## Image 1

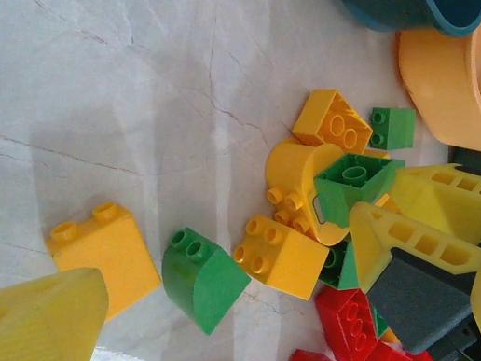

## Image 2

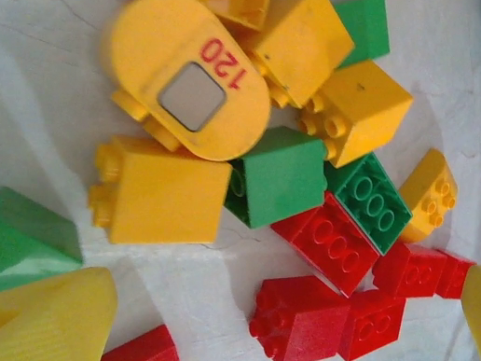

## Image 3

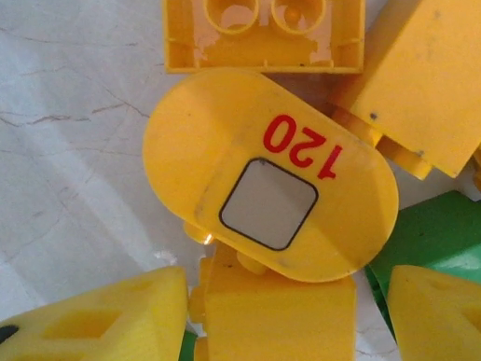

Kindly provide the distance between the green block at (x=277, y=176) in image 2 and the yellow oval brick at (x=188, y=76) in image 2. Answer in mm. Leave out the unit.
54
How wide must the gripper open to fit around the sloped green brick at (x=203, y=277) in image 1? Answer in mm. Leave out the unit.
41
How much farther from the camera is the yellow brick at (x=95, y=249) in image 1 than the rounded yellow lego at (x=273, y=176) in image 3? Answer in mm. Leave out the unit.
58
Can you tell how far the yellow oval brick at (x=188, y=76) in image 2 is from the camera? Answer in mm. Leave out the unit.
121
